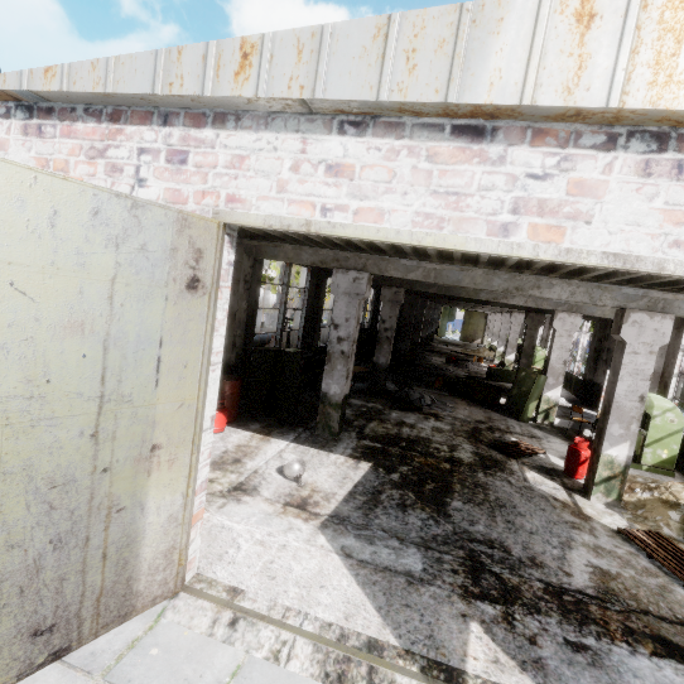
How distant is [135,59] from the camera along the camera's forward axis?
3.77 meters

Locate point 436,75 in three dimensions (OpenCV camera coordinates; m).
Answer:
(0.71, -2.02, 3.04)

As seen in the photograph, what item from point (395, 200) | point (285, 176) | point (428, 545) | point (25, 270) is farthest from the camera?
point (428, 545)

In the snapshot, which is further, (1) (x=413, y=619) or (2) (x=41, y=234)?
(1) (x=413, y=619)

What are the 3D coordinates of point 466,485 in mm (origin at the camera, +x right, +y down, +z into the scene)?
(2493, 2863, 8015)

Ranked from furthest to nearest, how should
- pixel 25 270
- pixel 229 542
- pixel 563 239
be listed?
pixel 229 542
pixel 563 239
pixel 25 270

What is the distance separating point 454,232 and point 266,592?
13.9 ft

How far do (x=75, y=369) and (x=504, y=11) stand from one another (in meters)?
4.10

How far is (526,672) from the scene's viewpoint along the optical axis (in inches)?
154

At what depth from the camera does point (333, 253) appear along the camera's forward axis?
924 cm

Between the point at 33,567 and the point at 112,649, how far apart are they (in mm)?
1239

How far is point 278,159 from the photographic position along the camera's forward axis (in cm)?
371

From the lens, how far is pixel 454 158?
3.28m

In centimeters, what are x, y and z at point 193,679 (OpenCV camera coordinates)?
(-128, 292, 352)

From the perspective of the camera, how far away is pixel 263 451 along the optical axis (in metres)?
8.23

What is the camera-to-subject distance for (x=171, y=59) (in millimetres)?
3667

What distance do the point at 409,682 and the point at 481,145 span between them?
4.72m

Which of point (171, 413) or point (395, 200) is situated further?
point (171, 413)

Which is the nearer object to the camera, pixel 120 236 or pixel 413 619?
pixel 120 236

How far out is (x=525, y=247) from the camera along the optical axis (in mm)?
3161

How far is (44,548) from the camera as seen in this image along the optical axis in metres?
3.16

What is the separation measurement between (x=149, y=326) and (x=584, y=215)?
362cm

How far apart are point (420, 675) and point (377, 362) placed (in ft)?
38.7
